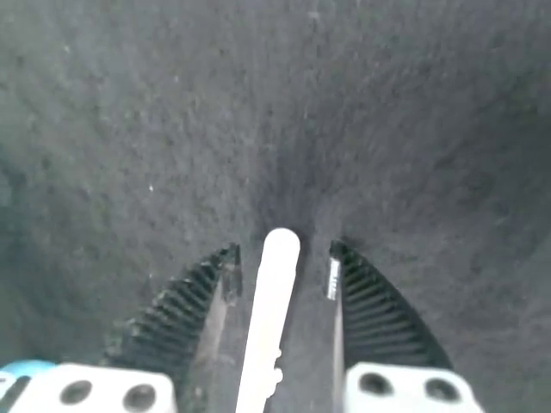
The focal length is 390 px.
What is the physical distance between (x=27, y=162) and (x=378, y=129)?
10.6 centimetres

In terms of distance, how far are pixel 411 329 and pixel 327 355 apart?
0.256ft

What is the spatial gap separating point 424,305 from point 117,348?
0.347ft

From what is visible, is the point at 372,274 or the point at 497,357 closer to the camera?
the point at 372,274

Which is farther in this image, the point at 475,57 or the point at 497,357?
the point at 497,357

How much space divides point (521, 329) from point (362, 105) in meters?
0.108

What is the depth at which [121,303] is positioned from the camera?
0.504ft

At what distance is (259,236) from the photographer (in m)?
0.130

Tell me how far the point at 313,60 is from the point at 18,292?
5.64 inches

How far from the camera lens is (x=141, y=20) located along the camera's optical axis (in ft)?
0.314

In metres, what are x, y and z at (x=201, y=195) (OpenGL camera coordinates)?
(-0.022, 0.002, -0.123)

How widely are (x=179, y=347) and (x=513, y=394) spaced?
15.6 centimetres

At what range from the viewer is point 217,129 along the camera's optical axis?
0.363 feet

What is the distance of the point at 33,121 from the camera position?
11.4 centimetres

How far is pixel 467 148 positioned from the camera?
10.8 cm

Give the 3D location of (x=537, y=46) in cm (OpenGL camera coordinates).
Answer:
(6.3, 3.7, -9.2)

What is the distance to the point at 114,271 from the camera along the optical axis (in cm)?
14.5

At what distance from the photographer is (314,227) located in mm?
127

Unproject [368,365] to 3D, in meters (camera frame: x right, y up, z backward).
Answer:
(0.019, -0.033, -0.078)

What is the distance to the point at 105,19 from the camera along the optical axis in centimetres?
9.6

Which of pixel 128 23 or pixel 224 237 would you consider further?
pixel 224 237
